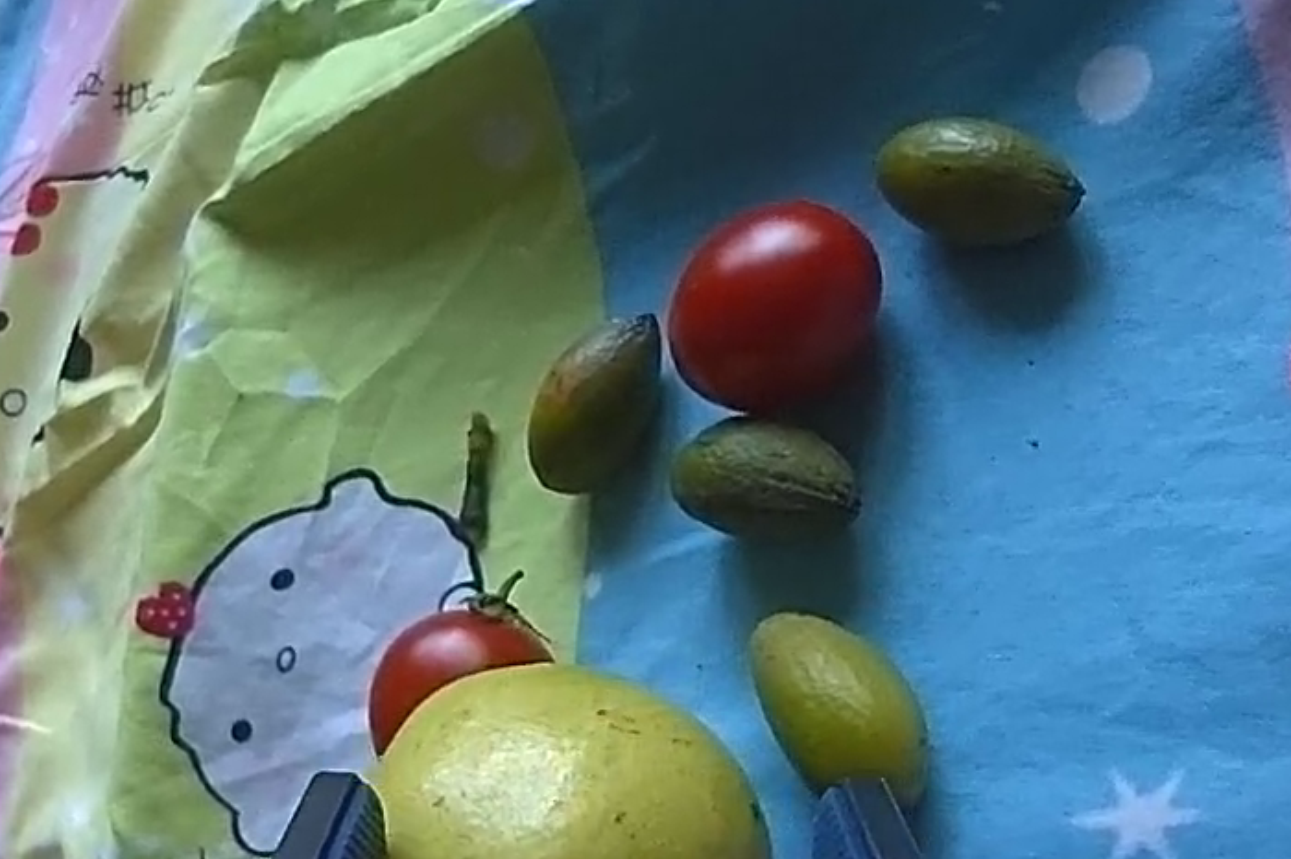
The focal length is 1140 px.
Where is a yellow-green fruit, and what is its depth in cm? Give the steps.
Position in the image: (838, 710)
Opposite edges: (776, 742), (903, 678)
Size in the image = sqrt((903 - 776)^2 + (742 - 678)^2) = 142 px
Actual size: about 1.8 cm
Depth = focal length * actual size / size in the image = 1140 * 1.8 / 142 = 14.5 cm
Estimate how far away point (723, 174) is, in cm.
18.4
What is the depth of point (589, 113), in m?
0.193
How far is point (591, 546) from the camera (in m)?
0.193
